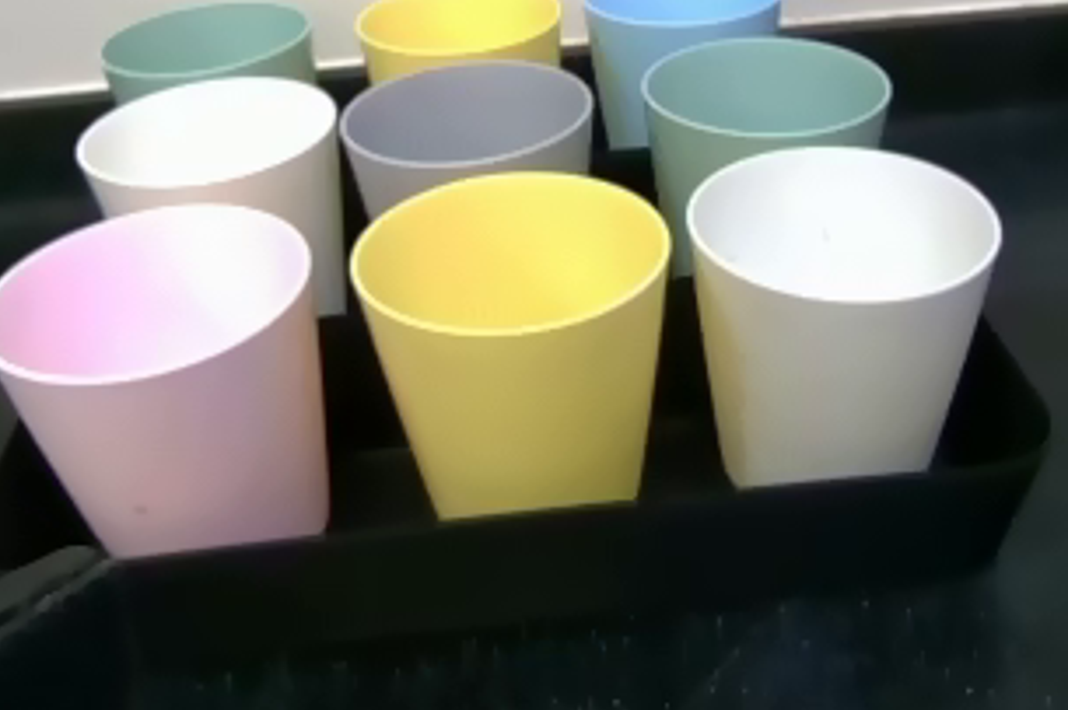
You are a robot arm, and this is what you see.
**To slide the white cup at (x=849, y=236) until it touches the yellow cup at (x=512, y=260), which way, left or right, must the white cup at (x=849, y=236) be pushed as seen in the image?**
Left

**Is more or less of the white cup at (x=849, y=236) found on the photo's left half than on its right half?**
Less

